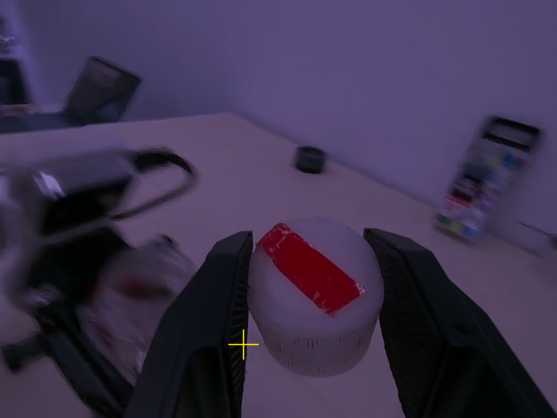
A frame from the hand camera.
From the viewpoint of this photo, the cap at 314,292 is 82 millimeters away.
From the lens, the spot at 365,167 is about 738 millimeters away.
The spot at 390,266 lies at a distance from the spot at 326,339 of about 23 millimeters.
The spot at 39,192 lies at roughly 138 millimeters from the camera.
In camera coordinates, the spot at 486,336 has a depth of 62 millimeters.
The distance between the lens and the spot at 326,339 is 78 millimeters.
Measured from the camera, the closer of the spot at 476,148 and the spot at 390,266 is the spot at 390,266.
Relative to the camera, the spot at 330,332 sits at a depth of 78 millimeters.
